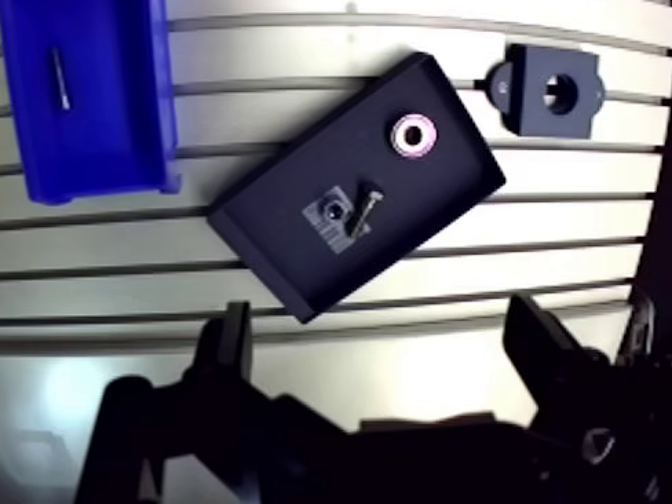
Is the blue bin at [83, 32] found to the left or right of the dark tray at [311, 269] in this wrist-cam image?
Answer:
left
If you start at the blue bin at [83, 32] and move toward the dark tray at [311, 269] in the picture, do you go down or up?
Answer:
down
